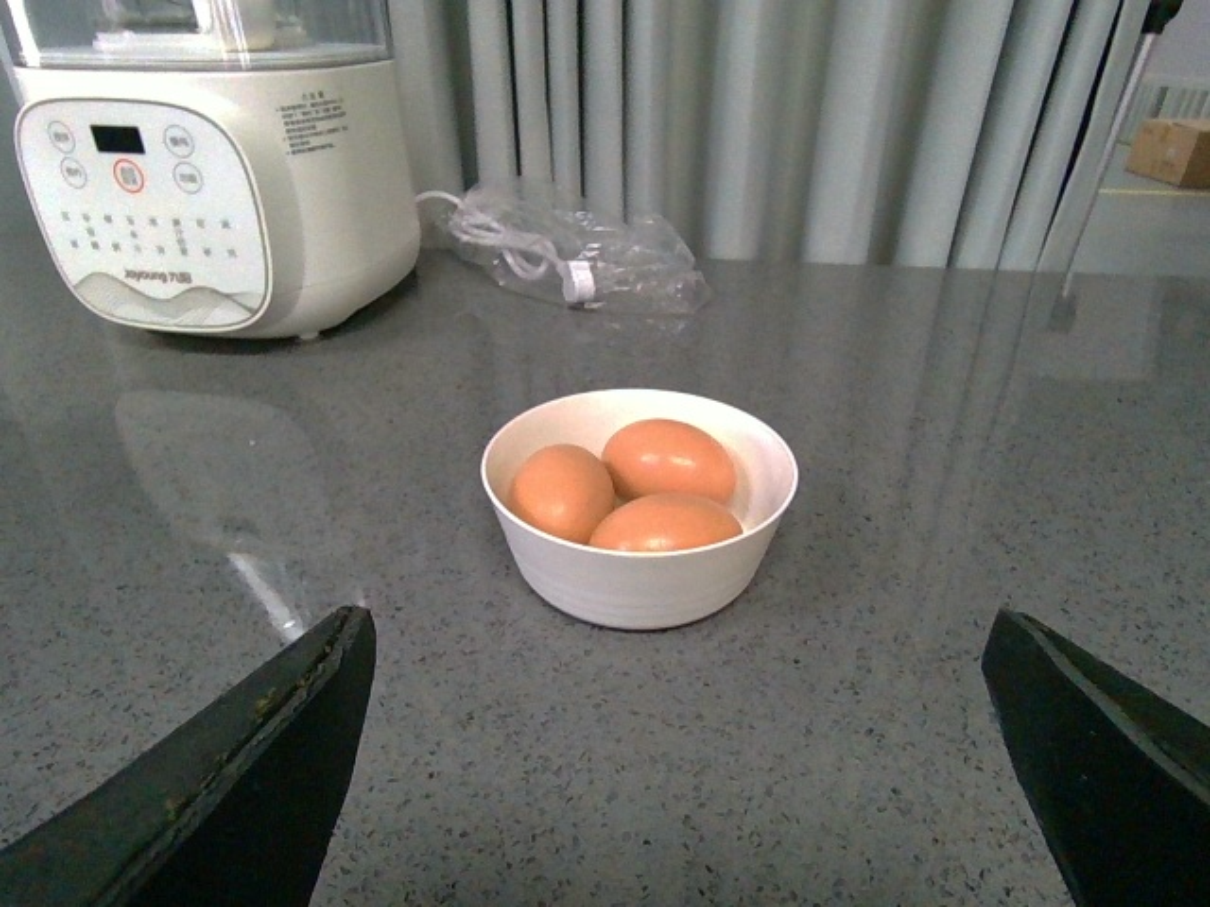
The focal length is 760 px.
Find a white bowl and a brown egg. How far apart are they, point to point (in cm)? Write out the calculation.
White bowl: at (628, 590), depth ≈ 24.9 cm
Brown egg: at (674, 520), depth ≈ 25.7 cm
Offset across the image ≈ 2.7 cm
Depth offset = 25.7 - 24.9 = 0.8 cm
Straight-line distance = sqrt(offset across the image^2 + depth offset^2) = sqrt(2.7^2 + 0.8^2) = 2.8 cm
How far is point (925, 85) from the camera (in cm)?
62.1
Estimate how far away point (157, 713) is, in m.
0.240
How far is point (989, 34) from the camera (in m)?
0.576
